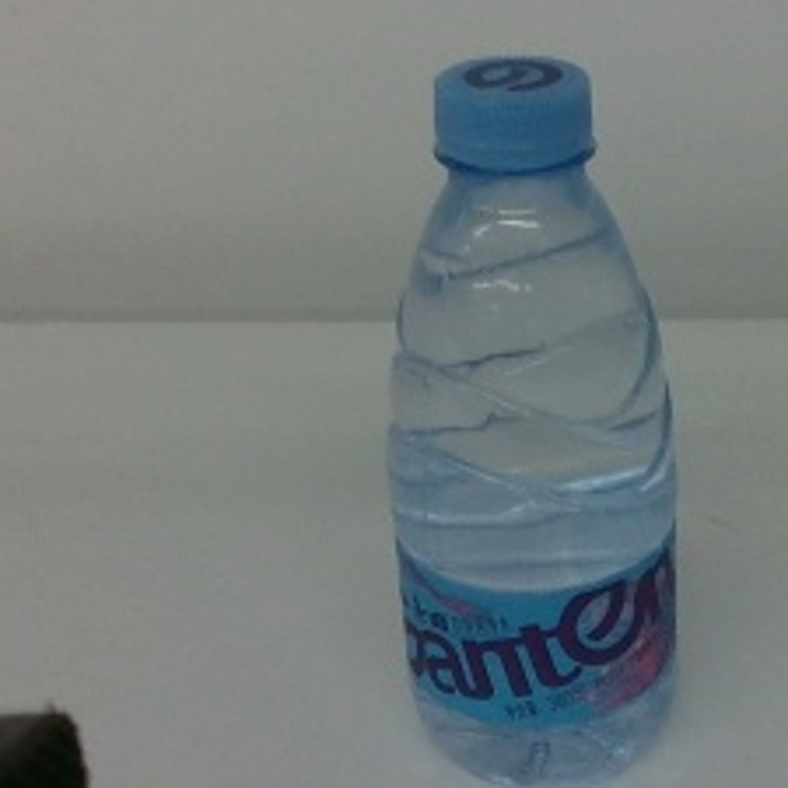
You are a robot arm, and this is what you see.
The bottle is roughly 58 millimetres across.
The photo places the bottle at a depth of 315 millimetres.
